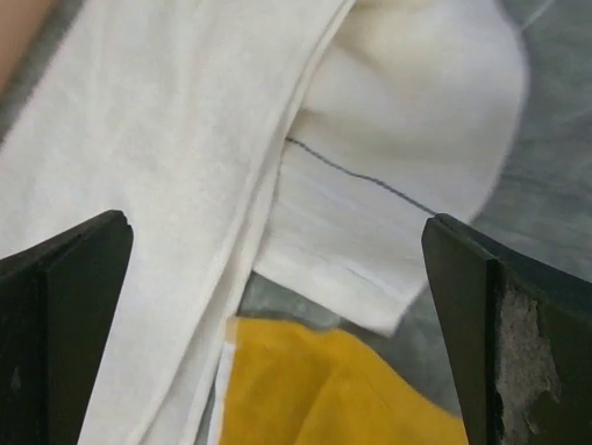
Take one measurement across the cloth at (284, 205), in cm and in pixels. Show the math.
Real span ≈ 22.5 cm
Endpoints: (54, 55), (416, 291)
Span in the image = √((416 − 54)² + (291 − 55)²) = 432 px
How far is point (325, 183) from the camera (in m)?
0.246
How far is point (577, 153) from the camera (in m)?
0.266
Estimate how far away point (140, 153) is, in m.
0.248
